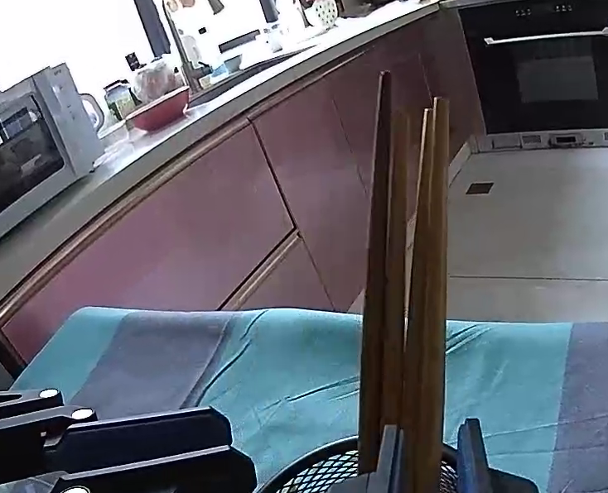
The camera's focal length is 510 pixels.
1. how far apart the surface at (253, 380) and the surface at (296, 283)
3.1 feet
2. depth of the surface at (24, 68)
4.5 feet
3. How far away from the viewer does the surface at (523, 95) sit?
7.0 feet
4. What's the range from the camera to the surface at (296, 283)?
4.3 feet
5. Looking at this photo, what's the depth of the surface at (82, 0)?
5.0 feet
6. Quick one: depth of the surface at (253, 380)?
1.2 feet
